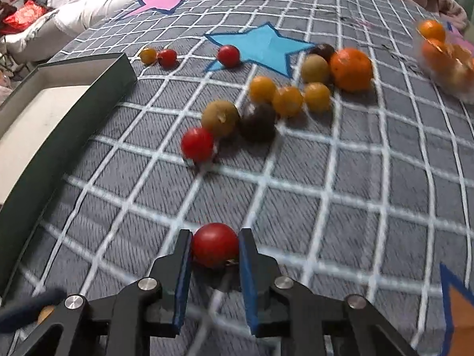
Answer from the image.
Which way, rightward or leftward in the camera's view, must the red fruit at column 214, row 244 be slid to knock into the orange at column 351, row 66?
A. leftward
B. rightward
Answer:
B
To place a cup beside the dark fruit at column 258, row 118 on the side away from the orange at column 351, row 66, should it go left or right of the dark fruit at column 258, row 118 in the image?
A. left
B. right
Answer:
A
